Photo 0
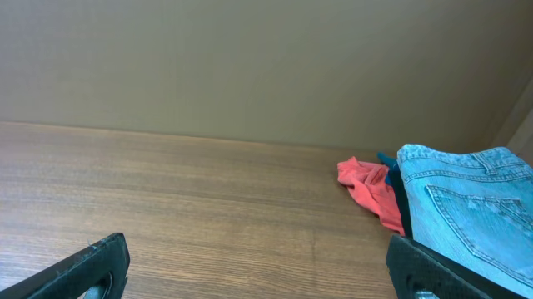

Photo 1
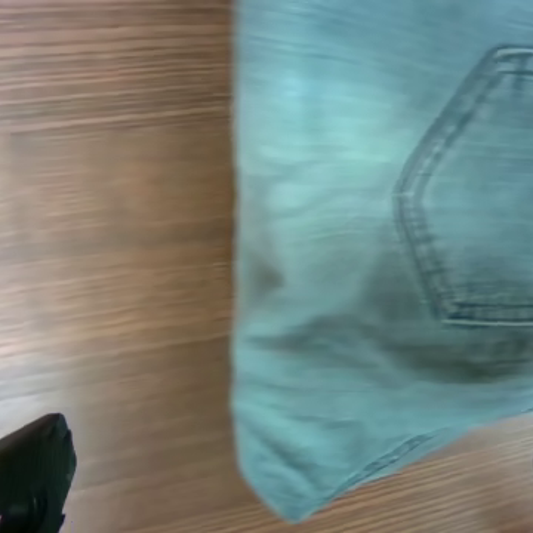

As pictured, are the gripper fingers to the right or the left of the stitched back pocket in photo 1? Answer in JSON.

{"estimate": "left"}

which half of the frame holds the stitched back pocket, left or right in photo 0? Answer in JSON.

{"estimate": "right"}

